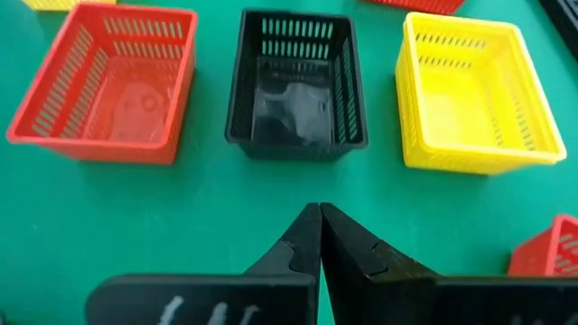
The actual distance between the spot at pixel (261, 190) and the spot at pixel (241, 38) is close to 13.8cm.
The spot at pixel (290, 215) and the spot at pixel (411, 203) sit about 11.1cm from each other.
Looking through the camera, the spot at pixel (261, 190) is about 25.9cm away.
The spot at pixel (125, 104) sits 28.5cm from the camera.
